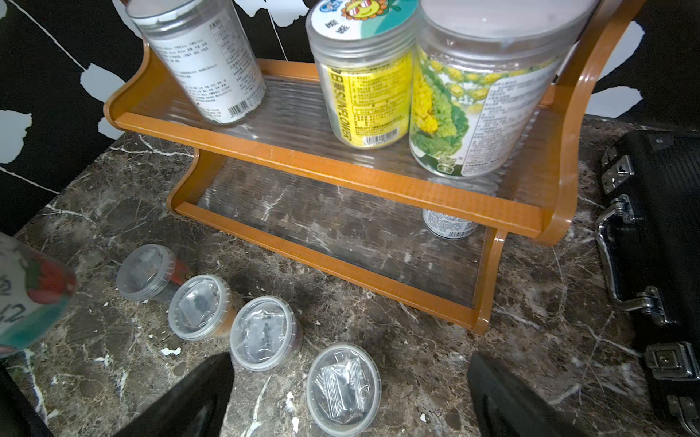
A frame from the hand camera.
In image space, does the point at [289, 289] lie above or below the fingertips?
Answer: above
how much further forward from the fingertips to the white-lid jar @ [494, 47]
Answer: about 7.6 cm
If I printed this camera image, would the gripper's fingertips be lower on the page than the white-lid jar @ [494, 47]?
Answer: yes
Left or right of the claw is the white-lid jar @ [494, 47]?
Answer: right
